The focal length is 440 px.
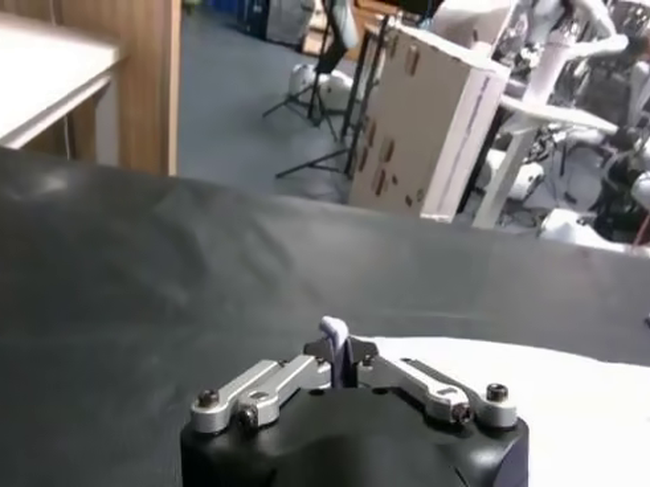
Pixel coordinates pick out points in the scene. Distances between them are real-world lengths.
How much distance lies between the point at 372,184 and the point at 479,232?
1.225m

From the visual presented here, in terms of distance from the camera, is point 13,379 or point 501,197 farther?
point 501,197

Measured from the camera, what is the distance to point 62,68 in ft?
2.164

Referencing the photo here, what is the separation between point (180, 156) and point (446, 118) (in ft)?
5.256

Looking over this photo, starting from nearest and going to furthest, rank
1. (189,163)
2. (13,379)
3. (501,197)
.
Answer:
(13,379)
(501,197)
(189,163)

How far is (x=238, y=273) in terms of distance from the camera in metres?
0.329

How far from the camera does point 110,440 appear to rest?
8.05 inches

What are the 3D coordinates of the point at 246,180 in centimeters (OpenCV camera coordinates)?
(-40.6, -32.6, 225.9)

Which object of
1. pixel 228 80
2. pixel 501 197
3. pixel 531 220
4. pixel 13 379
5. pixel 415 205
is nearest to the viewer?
pixel 13 379

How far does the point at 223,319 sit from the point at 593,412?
249mm

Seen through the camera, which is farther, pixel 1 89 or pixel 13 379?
pixel 1 89

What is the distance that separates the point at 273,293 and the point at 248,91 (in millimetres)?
3603

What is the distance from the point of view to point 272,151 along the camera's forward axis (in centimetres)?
265.4

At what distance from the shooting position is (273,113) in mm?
3310

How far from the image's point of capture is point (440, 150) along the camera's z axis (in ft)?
3.896

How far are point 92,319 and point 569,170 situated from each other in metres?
4.144

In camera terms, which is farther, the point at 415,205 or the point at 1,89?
the point at 415,205

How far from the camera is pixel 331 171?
8.430 ft

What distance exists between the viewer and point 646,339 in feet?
1.259

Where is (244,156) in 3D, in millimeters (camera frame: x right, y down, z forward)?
(-466, -500, 2507)

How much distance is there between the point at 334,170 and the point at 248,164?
502mm

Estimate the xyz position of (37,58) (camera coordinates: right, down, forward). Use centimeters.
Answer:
(-44.8, -28.7, 66.9)

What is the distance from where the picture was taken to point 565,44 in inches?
44.64
